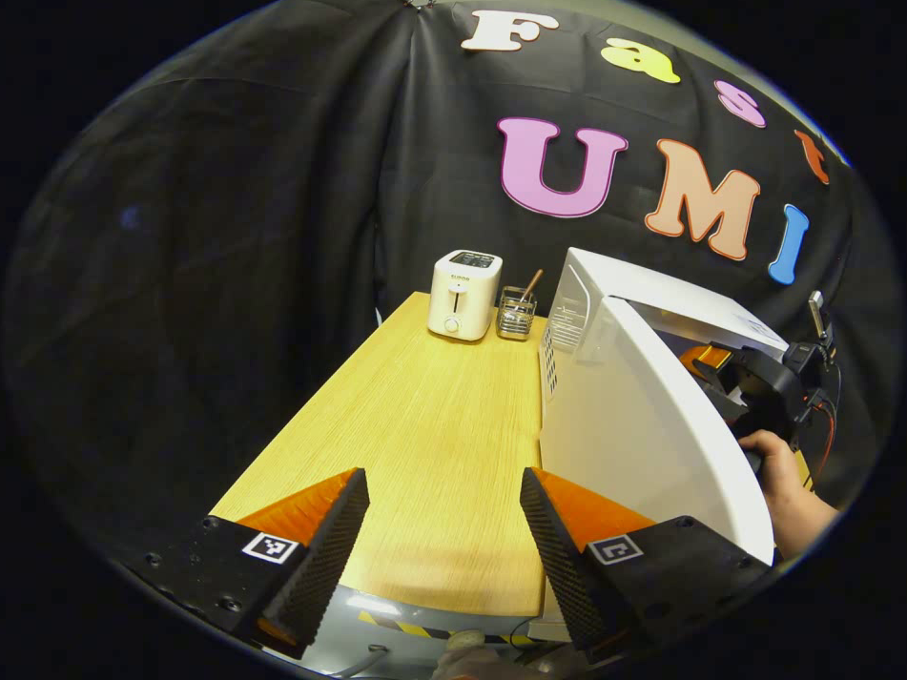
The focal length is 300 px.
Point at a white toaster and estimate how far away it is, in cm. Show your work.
Location: (463, 295)
Edges: (430, 289), (494, 301)
Size in the image = sqrt((494 - 430)^2 + (301 - 289)^2) = 65 px
Actual size: about 12.5 cm
Distance = focal length * actual size / size in the image = 300 * 12.5 / 65 = 57.7 cm
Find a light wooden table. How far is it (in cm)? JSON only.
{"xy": [429, 442], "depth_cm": 35.9}
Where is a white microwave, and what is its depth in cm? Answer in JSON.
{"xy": [648, 375], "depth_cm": 18.1}
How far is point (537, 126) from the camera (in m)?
0.544
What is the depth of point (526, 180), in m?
0.638
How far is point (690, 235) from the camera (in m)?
0.533
